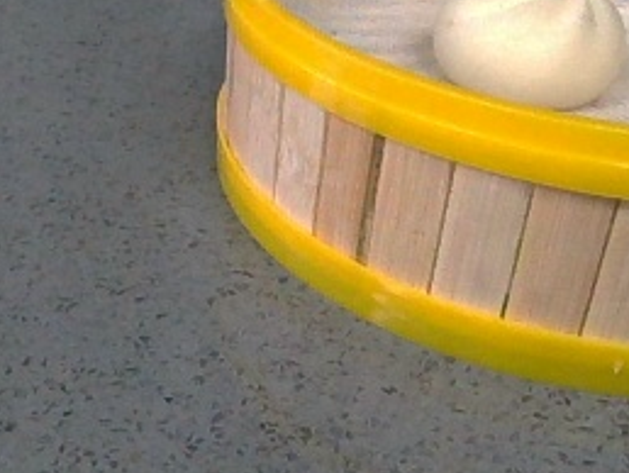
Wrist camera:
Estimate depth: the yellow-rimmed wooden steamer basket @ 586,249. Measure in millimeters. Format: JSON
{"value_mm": 215}

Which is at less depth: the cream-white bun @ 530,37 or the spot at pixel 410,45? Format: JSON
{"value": "cream-white bun @ 530,37"}

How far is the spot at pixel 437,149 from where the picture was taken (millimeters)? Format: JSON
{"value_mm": 216}

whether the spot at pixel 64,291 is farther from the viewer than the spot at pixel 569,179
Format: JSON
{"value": true}

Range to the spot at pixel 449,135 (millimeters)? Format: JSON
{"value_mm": 213}

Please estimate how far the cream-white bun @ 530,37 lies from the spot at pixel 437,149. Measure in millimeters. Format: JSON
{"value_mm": 87}

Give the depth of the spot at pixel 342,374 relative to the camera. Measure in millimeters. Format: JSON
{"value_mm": 231}

